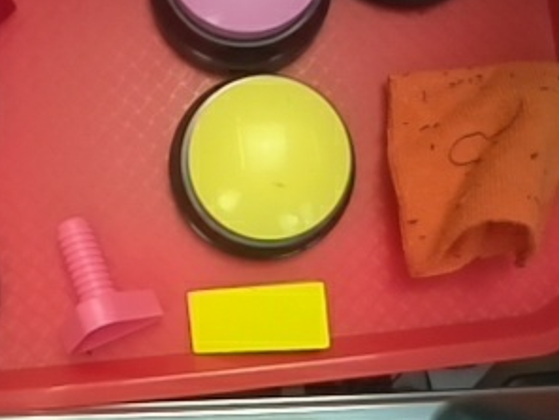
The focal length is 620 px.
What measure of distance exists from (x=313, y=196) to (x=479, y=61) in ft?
0.396

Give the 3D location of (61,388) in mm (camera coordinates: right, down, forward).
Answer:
(-97, 79, 263)

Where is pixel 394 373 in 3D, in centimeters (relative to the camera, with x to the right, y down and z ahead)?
(5.5, 7.7, 29.6)

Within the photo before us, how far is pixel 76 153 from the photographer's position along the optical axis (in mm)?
292

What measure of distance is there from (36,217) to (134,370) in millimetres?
86

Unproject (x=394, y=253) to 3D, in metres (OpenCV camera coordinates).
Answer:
(0.056, 0.021, 0.308)

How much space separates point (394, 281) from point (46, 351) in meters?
0.170

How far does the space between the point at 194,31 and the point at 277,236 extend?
10.0 centimetres

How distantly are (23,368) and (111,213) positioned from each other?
0.277 feet

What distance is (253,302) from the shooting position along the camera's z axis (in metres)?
0.281

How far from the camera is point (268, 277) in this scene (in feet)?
0.978

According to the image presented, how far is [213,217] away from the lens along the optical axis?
0.270 metres

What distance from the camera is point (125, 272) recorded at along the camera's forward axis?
0.288 metres

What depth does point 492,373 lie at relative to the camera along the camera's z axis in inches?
12.15

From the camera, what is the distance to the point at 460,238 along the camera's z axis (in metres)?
0.278

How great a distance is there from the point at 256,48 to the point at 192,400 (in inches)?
6.46

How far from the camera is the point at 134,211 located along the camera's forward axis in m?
0.293

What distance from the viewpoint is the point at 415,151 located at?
29.8 cm
